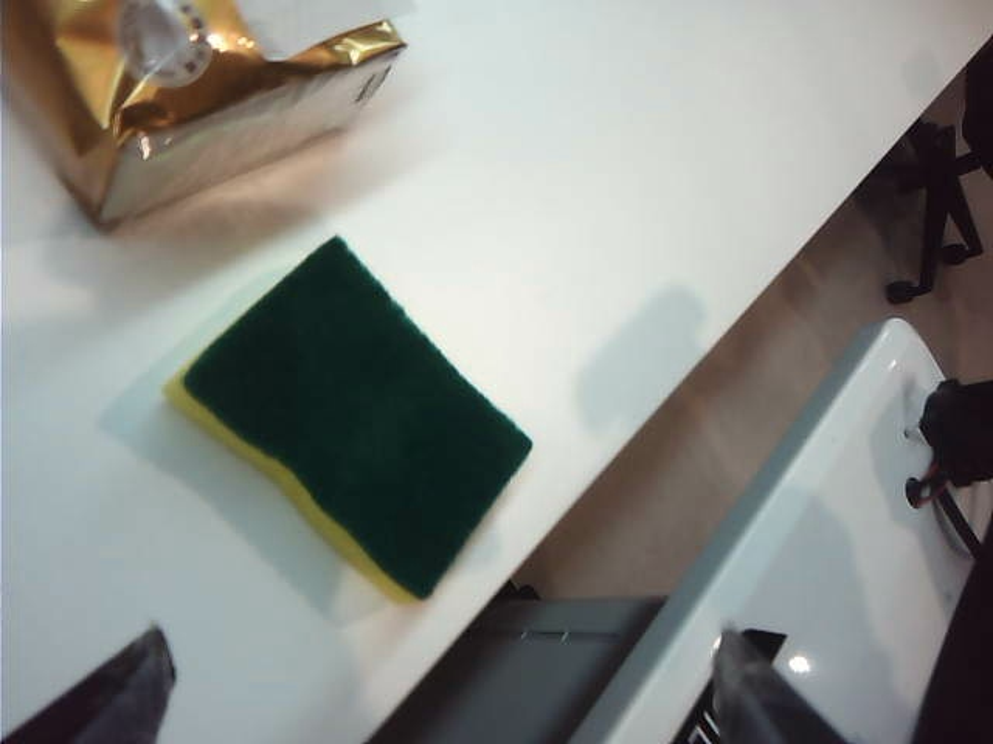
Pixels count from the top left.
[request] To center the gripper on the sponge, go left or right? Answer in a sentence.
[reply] For the sponge, it's left.
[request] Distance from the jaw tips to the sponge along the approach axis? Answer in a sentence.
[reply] That'd be 4.9 in.
